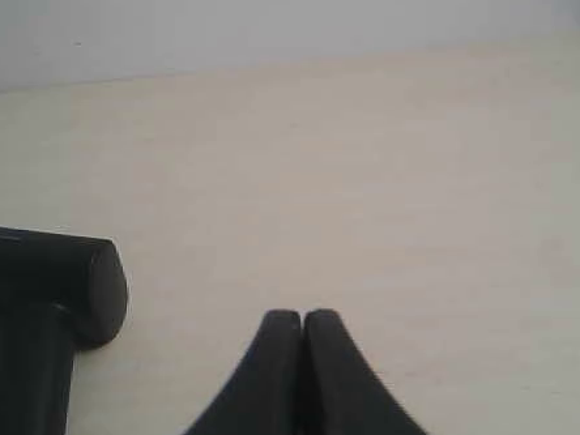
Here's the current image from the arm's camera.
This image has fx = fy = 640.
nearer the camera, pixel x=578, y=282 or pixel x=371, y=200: Pixel x=578, y=282
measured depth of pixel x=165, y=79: 65.8 centimeters
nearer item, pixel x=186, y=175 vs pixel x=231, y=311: Pixel x=231, y=311
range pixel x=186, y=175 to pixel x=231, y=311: 16.0 centimeters
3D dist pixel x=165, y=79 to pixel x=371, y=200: 29.7 centimeters
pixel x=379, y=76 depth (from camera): 63.7 centimeters
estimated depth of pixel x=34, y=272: 34.4 centimeters
